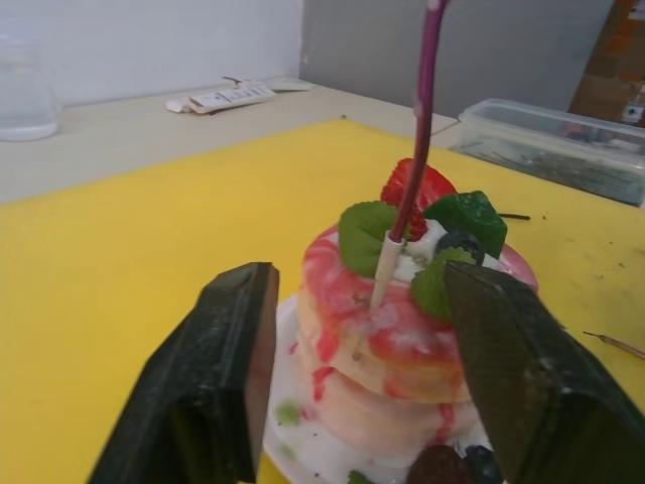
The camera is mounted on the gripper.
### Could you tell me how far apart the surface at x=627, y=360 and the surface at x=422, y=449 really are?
Looks like 0.147 metres.

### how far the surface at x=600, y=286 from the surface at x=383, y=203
Somewhere around 0.217 metres.

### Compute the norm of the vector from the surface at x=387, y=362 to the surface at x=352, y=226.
The distance is about 0.041 metres.

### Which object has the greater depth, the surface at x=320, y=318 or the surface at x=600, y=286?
I'd go with the surface at x=600, y=286.

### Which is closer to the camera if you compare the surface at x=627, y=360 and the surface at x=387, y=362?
Looks like the surface at x=387, y=362.

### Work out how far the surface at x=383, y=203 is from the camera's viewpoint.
0.118 metres or so.

